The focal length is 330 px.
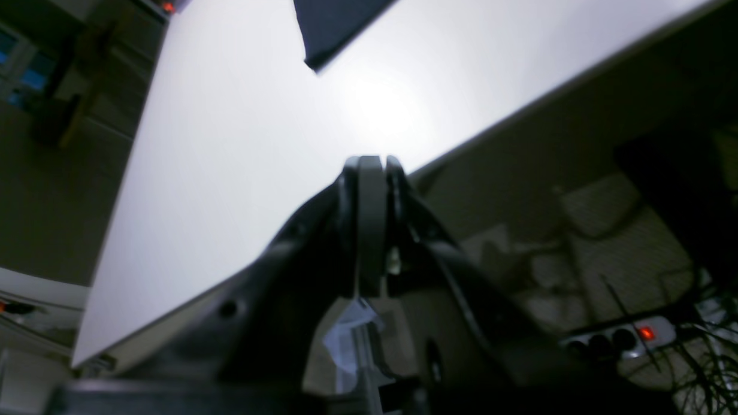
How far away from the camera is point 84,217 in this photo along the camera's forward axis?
1.919m

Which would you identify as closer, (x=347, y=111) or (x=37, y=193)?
(x=347, y=111)

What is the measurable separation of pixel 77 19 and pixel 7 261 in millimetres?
2135

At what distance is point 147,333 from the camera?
34.6 cm

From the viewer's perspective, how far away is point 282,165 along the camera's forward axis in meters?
0.294

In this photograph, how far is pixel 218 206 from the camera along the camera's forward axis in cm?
34.0

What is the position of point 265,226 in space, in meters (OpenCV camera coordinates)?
(-0.087, 0.016, 0.275)

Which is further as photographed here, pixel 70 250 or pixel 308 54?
pixel 70 250

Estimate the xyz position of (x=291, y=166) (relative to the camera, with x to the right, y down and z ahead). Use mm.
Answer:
(-67, -36, 284)

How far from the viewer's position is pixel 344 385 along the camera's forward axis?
0.975 metres

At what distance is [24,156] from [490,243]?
246.8 cm

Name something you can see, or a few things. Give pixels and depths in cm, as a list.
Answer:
- power strip (622, 337): 67.0 cm

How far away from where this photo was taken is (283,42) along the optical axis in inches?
15.54

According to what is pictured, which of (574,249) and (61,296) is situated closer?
(574,249)

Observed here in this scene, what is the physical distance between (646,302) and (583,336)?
0.485 feet

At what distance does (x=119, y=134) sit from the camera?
2.264m

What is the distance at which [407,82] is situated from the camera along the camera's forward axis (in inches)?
9.06

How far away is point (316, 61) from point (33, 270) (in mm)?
2212
